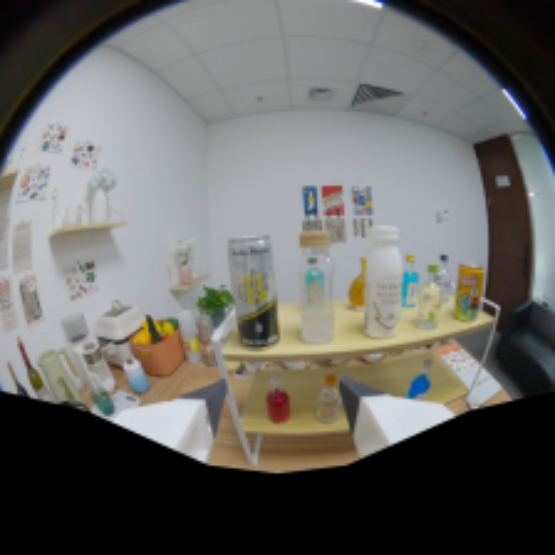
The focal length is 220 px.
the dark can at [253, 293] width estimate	4.8 cm.
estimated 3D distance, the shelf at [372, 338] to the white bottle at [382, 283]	8.0 cm.
